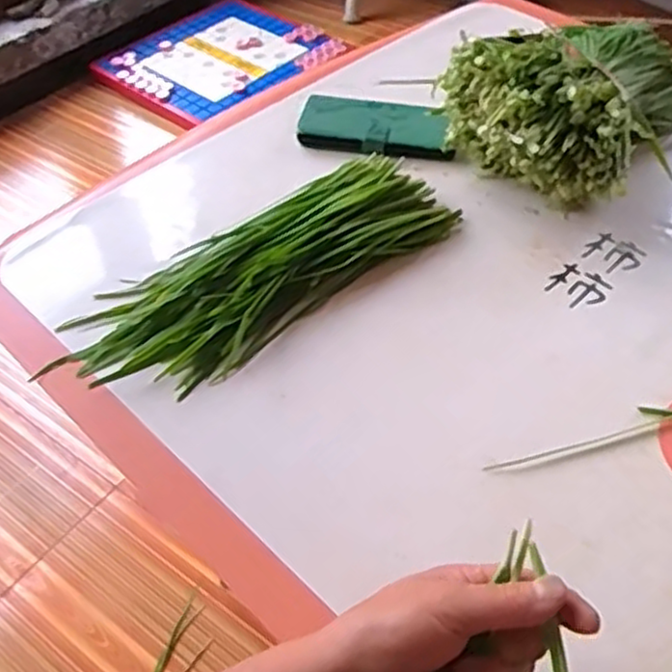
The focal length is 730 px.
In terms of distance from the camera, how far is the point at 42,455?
4.376ft

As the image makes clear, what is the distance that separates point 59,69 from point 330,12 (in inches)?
35.74

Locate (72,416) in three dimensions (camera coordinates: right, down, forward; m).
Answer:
(-0.475, 0.144, 1.310)

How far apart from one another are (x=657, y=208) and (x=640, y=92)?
12.2 cm

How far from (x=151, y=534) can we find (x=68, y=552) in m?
0.14

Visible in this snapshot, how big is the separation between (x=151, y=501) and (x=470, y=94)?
91.1cm

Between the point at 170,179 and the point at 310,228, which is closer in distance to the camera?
the point at 310,228

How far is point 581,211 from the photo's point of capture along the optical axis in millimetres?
674

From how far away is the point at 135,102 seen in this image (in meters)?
2.07

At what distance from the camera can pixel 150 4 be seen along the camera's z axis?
7.234ft

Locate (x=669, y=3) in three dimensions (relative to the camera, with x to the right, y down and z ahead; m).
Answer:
(1.079, -1.075, 2.351)

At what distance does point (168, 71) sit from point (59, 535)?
1.40m

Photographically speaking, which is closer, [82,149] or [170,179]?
[170,179]

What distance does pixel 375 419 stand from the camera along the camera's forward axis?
527 mm

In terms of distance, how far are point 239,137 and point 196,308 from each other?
264 millimetres

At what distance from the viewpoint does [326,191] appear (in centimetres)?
64.8

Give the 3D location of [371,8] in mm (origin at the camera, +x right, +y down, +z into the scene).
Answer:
(114, -1042, 2311)

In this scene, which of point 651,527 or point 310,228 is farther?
point 310,228

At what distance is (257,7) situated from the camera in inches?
93.63

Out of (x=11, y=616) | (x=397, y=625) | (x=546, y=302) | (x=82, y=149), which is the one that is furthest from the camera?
(x=82, y=149)

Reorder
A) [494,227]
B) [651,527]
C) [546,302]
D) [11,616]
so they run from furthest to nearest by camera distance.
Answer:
[11,616] → [494,227] → [546,302] → [651,527]

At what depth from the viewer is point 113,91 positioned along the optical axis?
80.37 inches

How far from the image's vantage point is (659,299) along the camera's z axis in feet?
1.98
